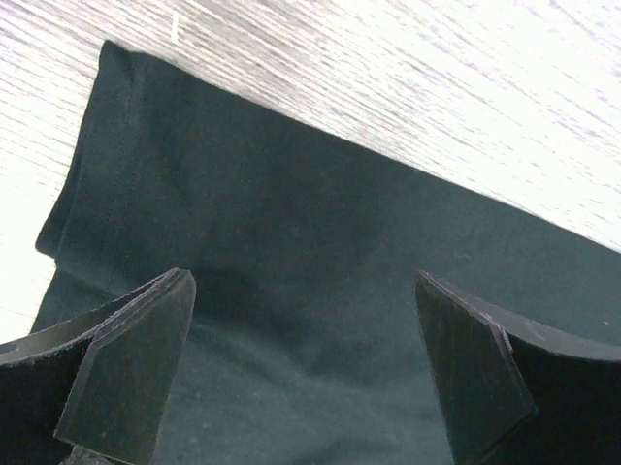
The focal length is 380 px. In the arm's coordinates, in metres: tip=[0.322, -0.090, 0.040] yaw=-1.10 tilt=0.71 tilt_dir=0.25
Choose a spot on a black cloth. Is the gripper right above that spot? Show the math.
Black cloth: at (305, 232)
Going straight down, the gripper lands at: (293, 265)
Gap right in the picture ≈ 0.005 m
Gap up in the picture ≈ 0.014 m
Picture right, in the arm's axes = (cos(yaw), sin(yaw)) = (cos(-1.10), sin(-1.10)) = (0.454, -0.891)
Picture up, in the arm's axes = (-sin(yaw), cos(yaw)) = (0.891, 0.454)
Move = gap right * picture right + gap up * picture up = 0.005 * (0.454, -0.891) + 0.014 * (0.891, 0.454) = (0.015, 0.002) m
New position = tip + move = (0.322, -0.090) + (0.015, 0.002) = (0.337, -0.088) m
Distance to move = sqrt(0.015^2 + 0.002^2) = 0.015 m
Lined up (within 0.02 m)? 0.015 < 0.02, so yes
